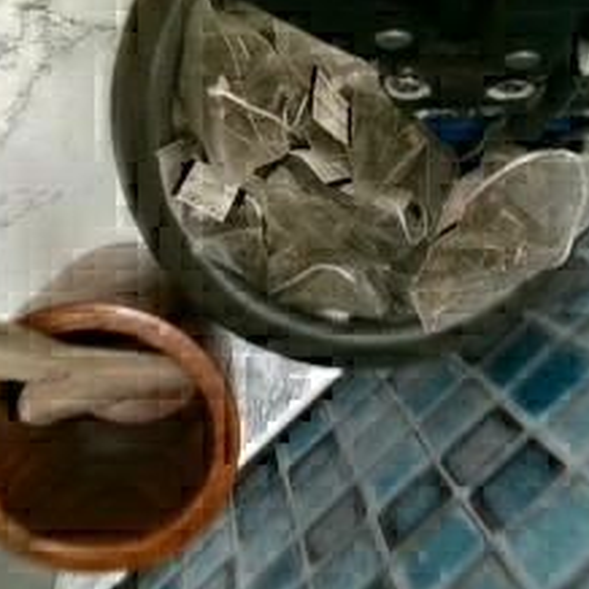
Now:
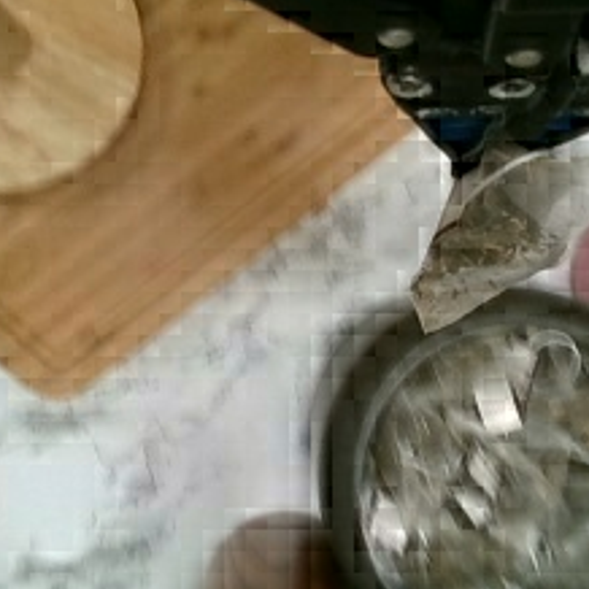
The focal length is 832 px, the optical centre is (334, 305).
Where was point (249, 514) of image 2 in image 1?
[77, 255]
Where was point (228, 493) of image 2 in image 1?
[48, 225]
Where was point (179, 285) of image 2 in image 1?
out of view
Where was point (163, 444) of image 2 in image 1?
out of view
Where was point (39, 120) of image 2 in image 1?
out of view
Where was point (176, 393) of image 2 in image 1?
out of view
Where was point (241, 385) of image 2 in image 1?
[44, 85]
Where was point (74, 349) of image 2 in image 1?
out of view
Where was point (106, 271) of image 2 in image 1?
out of view
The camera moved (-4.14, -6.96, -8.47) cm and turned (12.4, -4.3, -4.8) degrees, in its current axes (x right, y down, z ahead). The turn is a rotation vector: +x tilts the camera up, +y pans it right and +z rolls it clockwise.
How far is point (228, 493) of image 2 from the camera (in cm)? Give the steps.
In image 1: (48, 225)
Lens distortion: small
Corrected for the turn = (48, 225) rotated by (-12.4, 4.3, 4.8) degrees = (116, 385)
Disparity in x = 116 - 228 = -112 px
Pixels from centre = 116 - 334 = -218 px
Depth = (focal length · move right - pixels from centre · move ahead) / disparity = (832 · (-4.14) - (-218) · (-8.47)) / (-112) = (-3444.48 - 1846.46) / (-112) = -5290.94 / (-112) = 47.2 cm
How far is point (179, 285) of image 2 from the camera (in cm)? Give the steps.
In image 1: out of view, so can't triangulate
Estimated depth ≈ 46.3 cm
